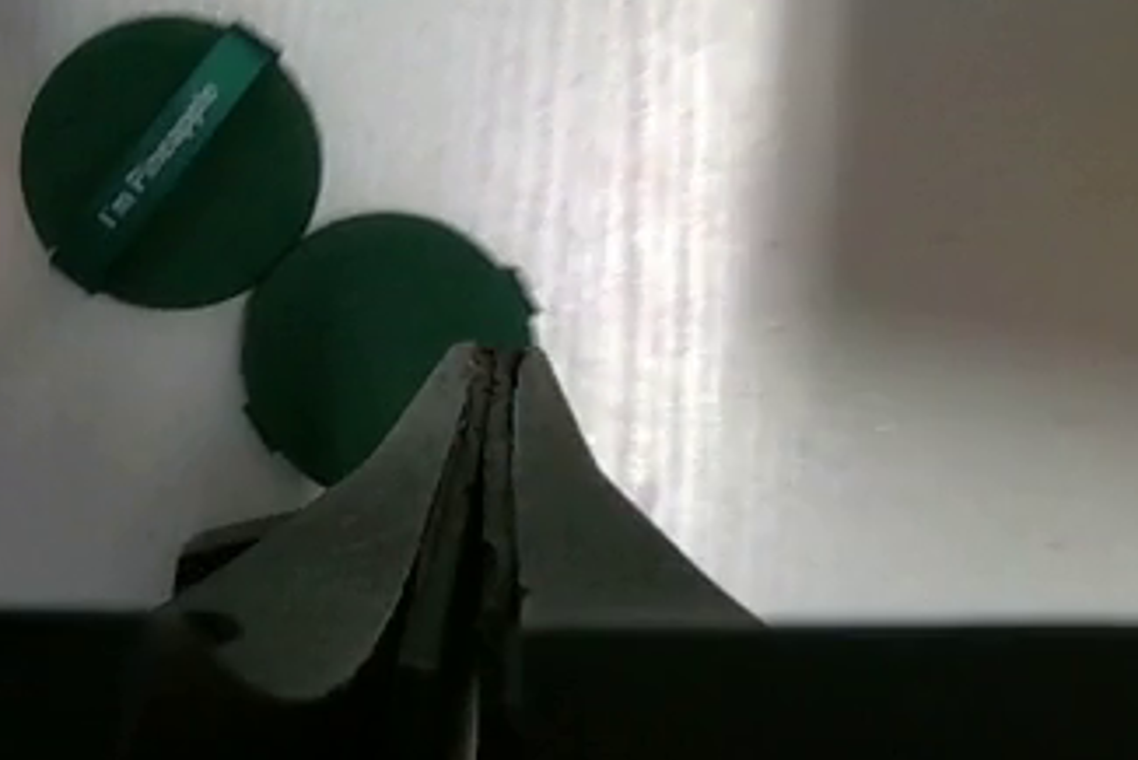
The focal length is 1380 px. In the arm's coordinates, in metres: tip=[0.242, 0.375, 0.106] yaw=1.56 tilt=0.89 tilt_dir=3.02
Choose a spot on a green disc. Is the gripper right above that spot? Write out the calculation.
Green disc: at (386, 348)
Spot straight below the gripper: (450, 316)
Offset right in the image: about -0.011 m
Offset up in the image: about -0.006 m
Image right, in the arm's axes = (cos(yaw), sin(yaw)) = (cos(1.56), sin(1.56)) = (0.011, 1.000)
Image up, in the arm's axes = (-sin(yaw), cos(yaw)) = (-1.000, 0.011)
Move = offset right * image right + offset up * image up = -0.011 * (0.011, 1.000) + (-0.006) * (-1.000, 0.011) = (0.006, -0.011) m
Goal = tip + move = (0.242, 0.375) + (0.006, -0.011) = (0.248, 0.364) m
Length of the move = sqrt(0.006^2 + (-0.011)^2) = 0.013 m
Lined up (within 0.02 m)? 0.013 < 0.02, so yes
